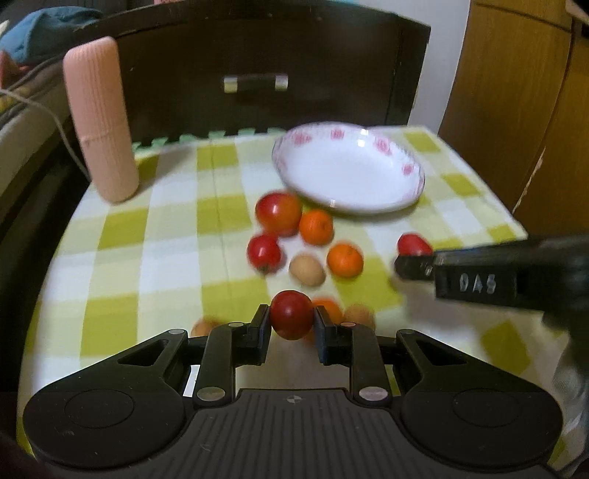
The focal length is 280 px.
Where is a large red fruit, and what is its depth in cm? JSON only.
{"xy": [279, 210], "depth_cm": 24.3}
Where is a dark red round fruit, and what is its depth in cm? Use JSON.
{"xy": [264, 253], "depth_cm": 22.4}
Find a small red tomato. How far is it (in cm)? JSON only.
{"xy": [291, 308], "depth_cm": 14.4}
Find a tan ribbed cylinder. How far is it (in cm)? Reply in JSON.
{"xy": [91, 65], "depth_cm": 15.3}
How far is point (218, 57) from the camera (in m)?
0.305
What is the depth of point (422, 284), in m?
0.241
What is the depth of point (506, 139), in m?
0.593
